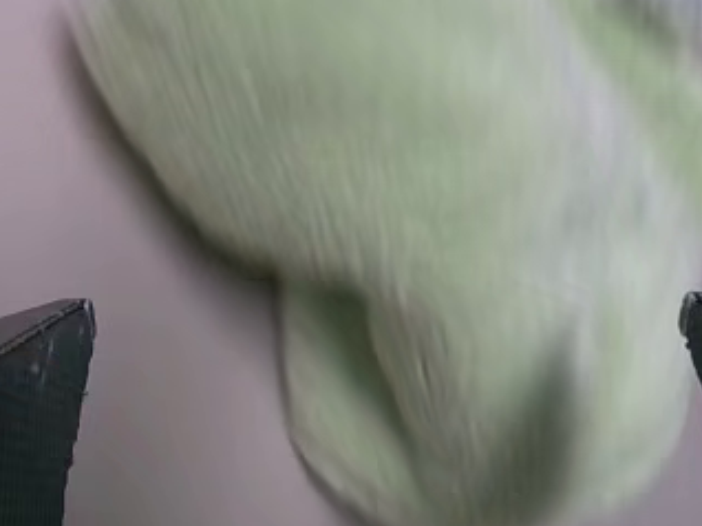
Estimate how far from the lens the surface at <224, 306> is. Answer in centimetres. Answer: 13.8 centimetres
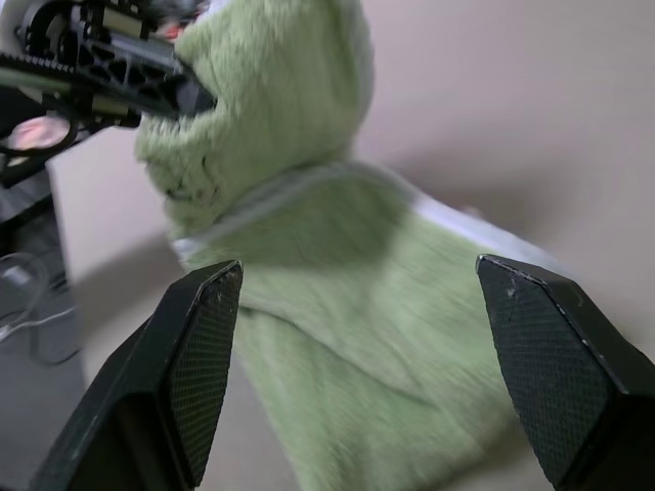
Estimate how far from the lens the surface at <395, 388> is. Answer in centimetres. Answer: 15.7 centimetres
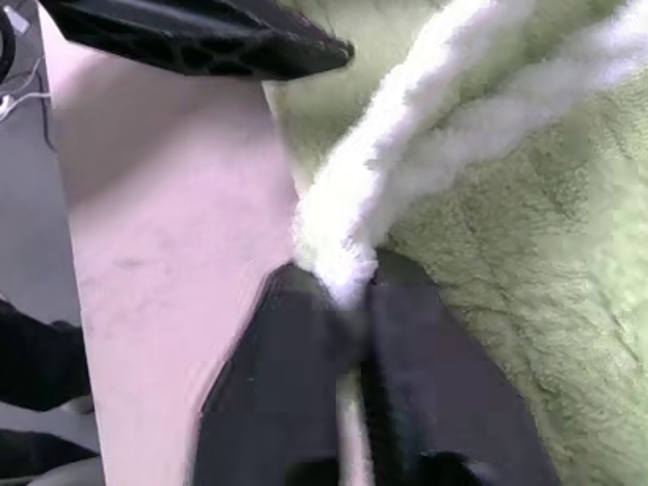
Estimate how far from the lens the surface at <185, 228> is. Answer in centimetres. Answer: 20.2 centimetres
